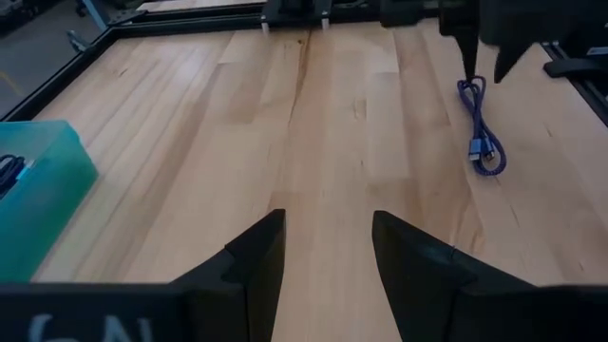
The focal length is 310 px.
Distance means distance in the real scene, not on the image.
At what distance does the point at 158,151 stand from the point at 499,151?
0.374 m

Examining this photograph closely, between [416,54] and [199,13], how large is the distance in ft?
1.416

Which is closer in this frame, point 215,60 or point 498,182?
point 498,182

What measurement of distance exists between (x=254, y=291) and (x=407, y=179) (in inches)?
10.30

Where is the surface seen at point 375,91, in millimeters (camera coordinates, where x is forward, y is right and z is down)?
(399, 90, -108)

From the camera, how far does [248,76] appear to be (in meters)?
0.458

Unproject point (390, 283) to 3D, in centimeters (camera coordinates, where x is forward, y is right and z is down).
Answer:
(9.0, 2.5, 3.2)

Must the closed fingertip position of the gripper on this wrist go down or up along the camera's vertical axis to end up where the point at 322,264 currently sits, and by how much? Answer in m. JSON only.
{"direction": "down", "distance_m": 0.054}

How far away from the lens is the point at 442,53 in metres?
0.443

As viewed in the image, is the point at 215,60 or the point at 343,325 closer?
the point at 343,325

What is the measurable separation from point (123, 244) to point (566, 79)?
0.534 m

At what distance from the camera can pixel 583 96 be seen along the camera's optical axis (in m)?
0.350

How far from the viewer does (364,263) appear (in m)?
0.248

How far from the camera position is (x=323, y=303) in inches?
9.10

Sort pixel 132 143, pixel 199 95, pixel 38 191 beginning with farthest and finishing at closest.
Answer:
pixel 199 95, pixel 132 143, pixel 38 191

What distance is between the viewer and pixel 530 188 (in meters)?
0.277

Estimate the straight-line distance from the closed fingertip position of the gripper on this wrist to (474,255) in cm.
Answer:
18.6

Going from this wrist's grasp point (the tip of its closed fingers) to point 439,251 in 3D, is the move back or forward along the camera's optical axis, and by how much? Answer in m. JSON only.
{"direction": "back", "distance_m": 0.035}

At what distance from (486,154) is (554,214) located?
0.076 metres

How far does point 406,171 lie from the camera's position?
305mm

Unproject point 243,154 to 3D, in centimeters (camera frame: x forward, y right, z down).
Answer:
(34.7, -7.1, -2.3)

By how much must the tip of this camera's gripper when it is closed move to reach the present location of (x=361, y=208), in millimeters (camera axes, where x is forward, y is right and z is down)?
(173, 40, 12)

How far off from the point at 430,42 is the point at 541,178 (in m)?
0.277

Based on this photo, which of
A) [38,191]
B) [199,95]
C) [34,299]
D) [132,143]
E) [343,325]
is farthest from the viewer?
[199,95]

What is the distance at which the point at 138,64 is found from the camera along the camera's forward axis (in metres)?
0.525

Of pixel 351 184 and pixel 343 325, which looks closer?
pixel 343 325

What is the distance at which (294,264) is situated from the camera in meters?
0.254
